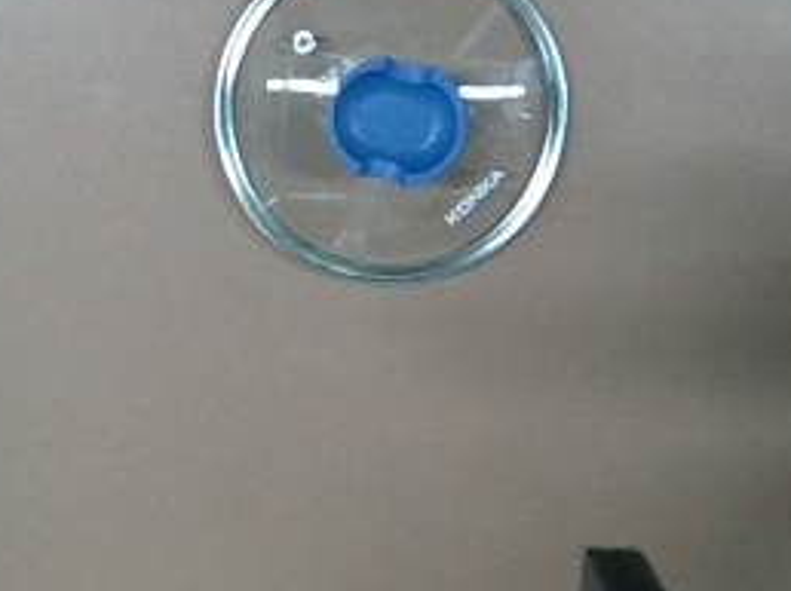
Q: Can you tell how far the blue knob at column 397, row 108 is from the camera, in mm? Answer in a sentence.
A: Measured from the camera, the blue knob at column 397, row 108 is 534 mm away.
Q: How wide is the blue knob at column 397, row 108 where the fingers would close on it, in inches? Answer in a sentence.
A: A gripper closing on the blue knob at column 397, row 108 needs an opening of about 2.4 in.
